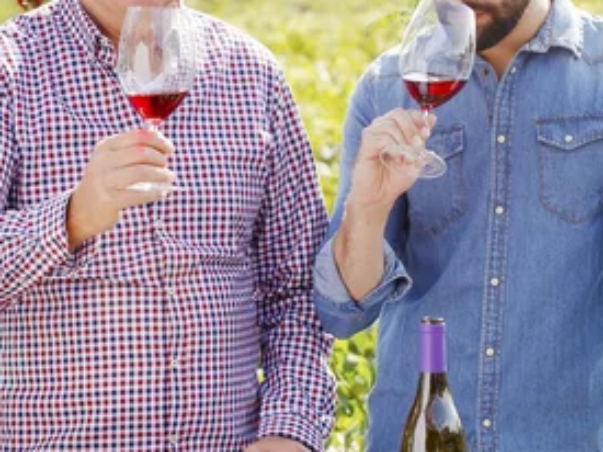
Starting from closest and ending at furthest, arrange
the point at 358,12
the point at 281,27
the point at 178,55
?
the point at 178,55
the point at 281,27
the point at 358,12

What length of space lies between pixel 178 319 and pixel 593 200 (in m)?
0.68

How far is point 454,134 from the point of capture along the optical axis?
295 centimetres

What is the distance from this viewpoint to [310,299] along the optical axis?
112 inches

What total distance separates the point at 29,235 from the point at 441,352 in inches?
22.3

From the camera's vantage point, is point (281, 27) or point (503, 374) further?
point (281, 27)

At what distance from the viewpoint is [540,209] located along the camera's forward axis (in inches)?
113

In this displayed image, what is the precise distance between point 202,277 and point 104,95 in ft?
0.98

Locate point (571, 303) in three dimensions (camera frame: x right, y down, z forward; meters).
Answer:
(0.42, 0.12, 2.88)

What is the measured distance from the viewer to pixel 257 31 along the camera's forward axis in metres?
15.5

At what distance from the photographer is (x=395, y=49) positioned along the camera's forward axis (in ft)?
9.38

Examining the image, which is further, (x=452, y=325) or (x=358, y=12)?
(x=358, y=12)

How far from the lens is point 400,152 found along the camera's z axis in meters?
2.47

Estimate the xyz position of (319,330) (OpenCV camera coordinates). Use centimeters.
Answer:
(3, 16, 284)

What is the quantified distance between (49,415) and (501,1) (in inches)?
35.2

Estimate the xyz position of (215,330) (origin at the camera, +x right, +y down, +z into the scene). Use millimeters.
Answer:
(-122, 148, 2674)

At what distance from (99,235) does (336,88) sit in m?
5.14

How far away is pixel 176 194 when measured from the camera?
2667 millimetres

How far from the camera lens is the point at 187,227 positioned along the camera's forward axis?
2.66m

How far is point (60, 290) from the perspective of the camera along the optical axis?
262 cm

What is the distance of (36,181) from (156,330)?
269 millimetres

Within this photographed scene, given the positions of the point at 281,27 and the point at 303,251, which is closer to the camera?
the point at 303,251

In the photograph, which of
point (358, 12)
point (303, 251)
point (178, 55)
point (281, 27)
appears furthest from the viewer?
point (358, 12)
